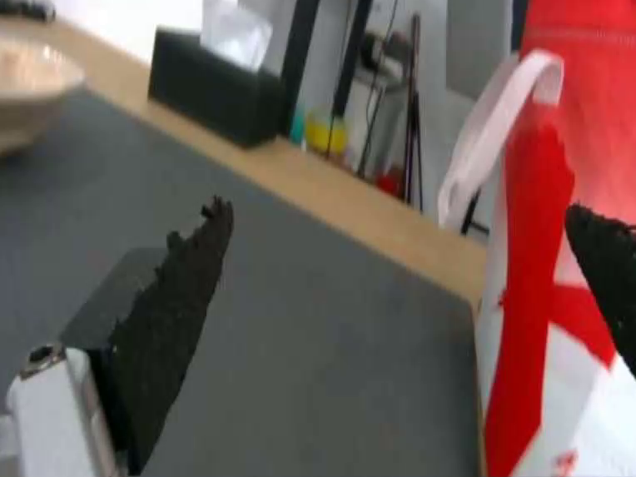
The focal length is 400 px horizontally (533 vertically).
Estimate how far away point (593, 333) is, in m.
0.22
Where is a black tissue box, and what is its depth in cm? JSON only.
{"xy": [240, 102], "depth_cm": 71.4}
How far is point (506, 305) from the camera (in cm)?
28.3
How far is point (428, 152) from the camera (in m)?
2.86
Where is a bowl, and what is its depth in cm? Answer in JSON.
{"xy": [4, 94], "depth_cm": 35.9}
